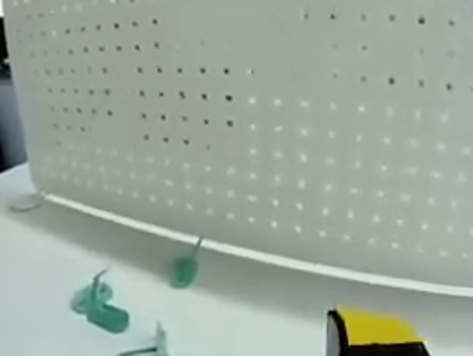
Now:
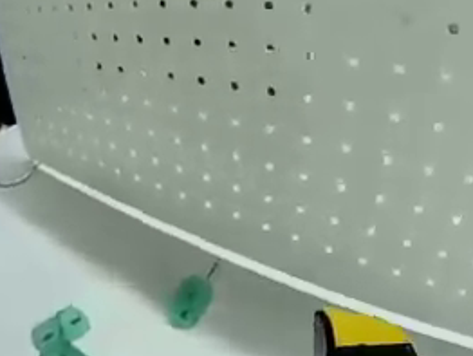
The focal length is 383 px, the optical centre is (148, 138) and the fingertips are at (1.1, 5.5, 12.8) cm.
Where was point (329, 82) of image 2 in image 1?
[295, 118]
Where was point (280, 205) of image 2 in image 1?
[251, 200]
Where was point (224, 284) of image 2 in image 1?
[206, 259]
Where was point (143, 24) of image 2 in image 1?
[144, 84]
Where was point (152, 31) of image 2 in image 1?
[152, 89]
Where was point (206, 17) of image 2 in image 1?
[196, 79]
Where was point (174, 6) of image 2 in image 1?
[169, 72]
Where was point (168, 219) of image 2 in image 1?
[160, 223]
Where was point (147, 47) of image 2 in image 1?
[148, 100]
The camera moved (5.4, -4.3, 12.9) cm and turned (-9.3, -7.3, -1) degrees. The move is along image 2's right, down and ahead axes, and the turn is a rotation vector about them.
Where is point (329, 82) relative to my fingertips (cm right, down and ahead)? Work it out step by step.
Same point in image 1: (295, 118)
Lens distortion: too large to triangulate
Depth ≈ 18.9 cm
Right of the camera ≈ 9.8 cm
Down from the camera ≈ -3.0 cm
From the fingertips = (right, down, depth) - fingertips = (9.8, -3.0, 18.9) - (1.1, 5.5, 12.8) = (8.7, -8.5, 6.1) cm
Between the fingers? no
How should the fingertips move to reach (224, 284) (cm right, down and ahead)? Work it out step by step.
Same point in image 1: (206, 259)
Lens distortion: large, but it has little effect on this depth
Without the rotation = (206, 259) rotated by (9.3, 7.3, 1) degrees = (253, 197)
Disparity in y = 197 - 284 = -87 px
Pixels from centre = 197 - 138 = 59 px
Depth = (focal length * move down - pixels from centre * move ahead) / disparity = (383 * (-4.3) - 59 * 12.9) / (-87) = (-1646.9 - 761.1) / (-87) = -2408 / (-87) = 27.7 cm
Right of the camera ≈ 5.8 cm
Down from the camera ≈ 11.4 cm
From the fingertips = (right, down, depth) - fingertips = (5.8, 11.4, 27.7) - (1.1, 5.5, 12.8) = (4.7, 5.9, 14.9) cm
Between the fingers? no
